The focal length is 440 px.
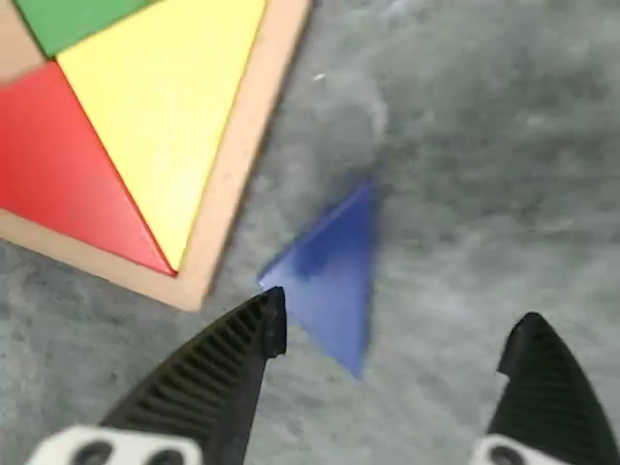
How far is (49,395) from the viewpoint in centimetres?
19.5

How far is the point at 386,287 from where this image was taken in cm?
15.7

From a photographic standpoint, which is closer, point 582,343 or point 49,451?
point 49,451

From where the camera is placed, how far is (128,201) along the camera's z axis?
152 mm

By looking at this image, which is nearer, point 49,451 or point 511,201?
point 49,451

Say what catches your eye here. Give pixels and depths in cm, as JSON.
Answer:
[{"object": "dark blue triangle", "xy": [333, 280], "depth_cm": 15.2}]

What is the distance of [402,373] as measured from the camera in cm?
16.7

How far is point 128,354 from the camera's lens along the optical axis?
181 millimetres

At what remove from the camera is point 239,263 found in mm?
161

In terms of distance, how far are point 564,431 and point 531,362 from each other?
19 millimetres

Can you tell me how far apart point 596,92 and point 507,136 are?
2.6 cm

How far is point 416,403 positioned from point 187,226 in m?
0.110

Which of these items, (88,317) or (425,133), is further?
(88,317)

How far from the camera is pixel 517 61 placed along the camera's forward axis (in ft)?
0.419

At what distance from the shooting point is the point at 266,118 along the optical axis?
137 millimetres

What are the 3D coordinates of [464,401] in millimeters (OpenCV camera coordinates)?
(60, 66, 168)

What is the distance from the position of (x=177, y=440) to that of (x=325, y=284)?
0.085m

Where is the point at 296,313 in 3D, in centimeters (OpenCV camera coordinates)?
(-0.3, 3.1, 15.9)
